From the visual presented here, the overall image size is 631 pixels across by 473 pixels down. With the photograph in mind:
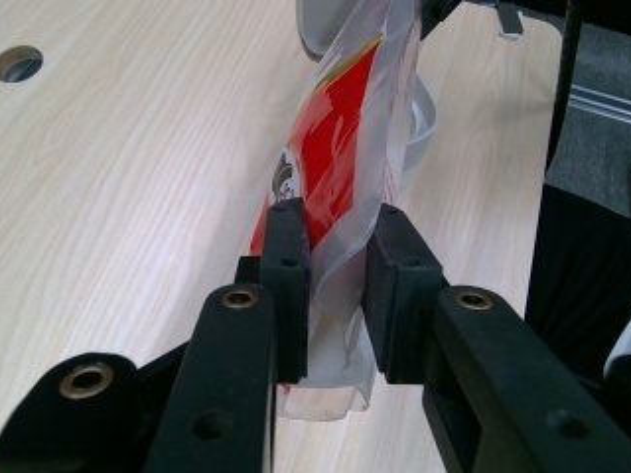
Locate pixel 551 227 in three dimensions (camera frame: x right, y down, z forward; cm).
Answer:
(24.8, -0.9, 45.6)

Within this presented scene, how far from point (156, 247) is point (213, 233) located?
47mm

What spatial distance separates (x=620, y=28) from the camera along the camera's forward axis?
1.242 m

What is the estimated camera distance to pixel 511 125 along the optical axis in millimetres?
410

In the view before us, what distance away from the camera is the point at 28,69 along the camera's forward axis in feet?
1.369

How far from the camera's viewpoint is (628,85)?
4.182 feet

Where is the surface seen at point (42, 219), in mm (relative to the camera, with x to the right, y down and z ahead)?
(-227, -14, 348)

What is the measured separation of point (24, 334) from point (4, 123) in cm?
20.6

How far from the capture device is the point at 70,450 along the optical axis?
0.049 m

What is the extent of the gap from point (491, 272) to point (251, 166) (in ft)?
0.724

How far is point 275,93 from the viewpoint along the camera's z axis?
1.353 feet

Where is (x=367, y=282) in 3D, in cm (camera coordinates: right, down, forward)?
(1.2, 1.1, 10.1)

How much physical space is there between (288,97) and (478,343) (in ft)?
1.243

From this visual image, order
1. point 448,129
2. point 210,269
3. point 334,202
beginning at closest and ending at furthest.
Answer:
1. point 334,202
2. point 210,269
3. point 448,129

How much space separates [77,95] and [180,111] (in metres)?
0.102

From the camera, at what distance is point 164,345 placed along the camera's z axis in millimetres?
312

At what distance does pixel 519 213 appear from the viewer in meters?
0.372

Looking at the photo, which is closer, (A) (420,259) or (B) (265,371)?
(B) (265,371)

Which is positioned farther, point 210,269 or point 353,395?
point 210,269

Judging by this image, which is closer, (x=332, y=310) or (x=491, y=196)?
(x=332, y=310)

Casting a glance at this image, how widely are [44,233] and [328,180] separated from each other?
32.0 cm

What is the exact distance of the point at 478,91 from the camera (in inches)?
16.76

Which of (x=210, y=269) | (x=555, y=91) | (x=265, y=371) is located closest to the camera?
(x=265, y=371)
